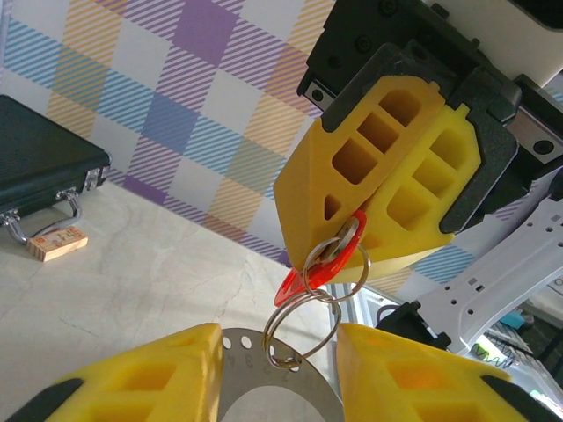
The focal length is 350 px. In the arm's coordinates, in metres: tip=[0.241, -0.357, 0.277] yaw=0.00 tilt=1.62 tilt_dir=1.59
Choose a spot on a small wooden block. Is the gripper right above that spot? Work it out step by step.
Small wooden block: pixel (55, 243)
Going straight down, the gripper lands at: (279, 342)
Offset right in the picture ~ -0.185 m
Offset up in the picture ~ 0.293 m
Picture right, in the arm's axes = (cos(yaw), sin(yaw)) = (cos(0.00), sin(0.00)) = (1.000, 0.000)
Picture up, in the arm's axes = (-sin(yaw), cos(yaw)) = (0.000, 1.000)
Move = offset right * picture right + offset up * picture up = -0.185 * (1.000, 0.000) + 0.293 * (0.000, 1.000) = (-0.185, 0.293) m
New position = tip + move = (0.241, -0.357) + (-0.185, 0.293) = (0.056, -0.064) m
Distance to move = sqrt((-0.185)**2 + 0.293**2) = 0.347 m
Lined up (within 0.02 m)? 0.347 >= 0.02, so no
